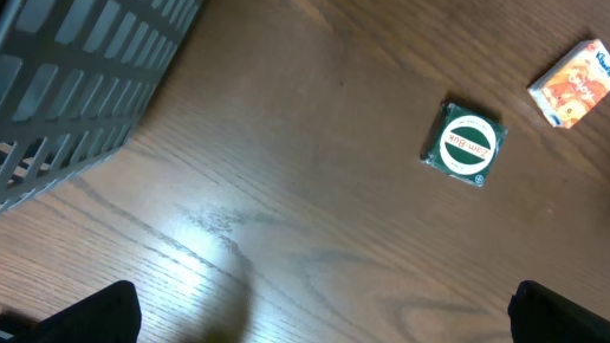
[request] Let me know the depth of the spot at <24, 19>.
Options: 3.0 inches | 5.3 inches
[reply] 5.3 inches
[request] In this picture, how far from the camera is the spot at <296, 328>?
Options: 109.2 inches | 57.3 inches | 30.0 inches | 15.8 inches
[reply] 15.8 inches
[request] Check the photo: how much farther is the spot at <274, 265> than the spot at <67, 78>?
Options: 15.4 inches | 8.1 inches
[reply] 8.1 inches
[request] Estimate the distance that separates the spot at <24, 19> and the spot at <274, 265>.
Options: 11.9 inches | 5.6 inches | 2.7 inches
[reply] 11.9 inches
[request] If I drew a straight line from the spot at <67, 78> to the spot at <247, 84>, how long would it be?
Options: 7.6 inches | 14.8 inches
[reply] 7.6 inches
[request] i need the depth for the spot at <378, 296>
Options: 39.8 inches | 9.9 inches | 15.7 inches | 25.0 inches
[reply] 15.7 inches
